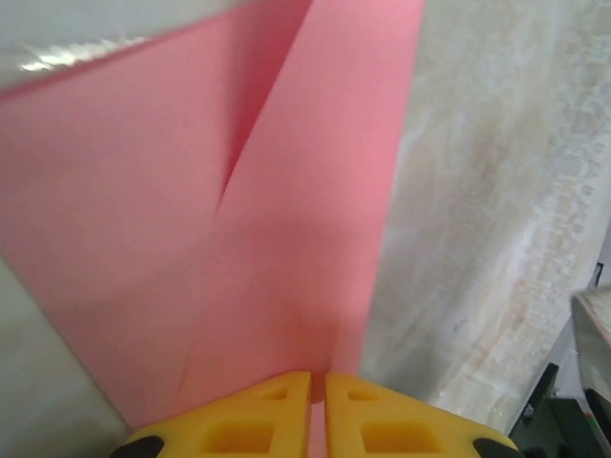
<question>How distant is pixel (213,342) from the marbled worktop @ (490,184)?</question>
<answer>approximately 12.3cm</answer>
<question>distance from camera to the folded pink paper @ (188,184)?</question>
<answer>approximately 6.3cm</answer>
<question>If I'm looking through this camera, how far away is the marbled worktop @ (490,184)?</question>
<answer>approximately 15.9cm</answer>
<question>Figure out whether pixel (599,33) or pixel (610,378) is nearer the camera.</question>
<answer>pixel (610,378)</answer>
<question>Work out how much farther pixel (333,226) lies from the camera than pixel (467,447) does.</question>
<answer>approximately 2.8cm</answer>
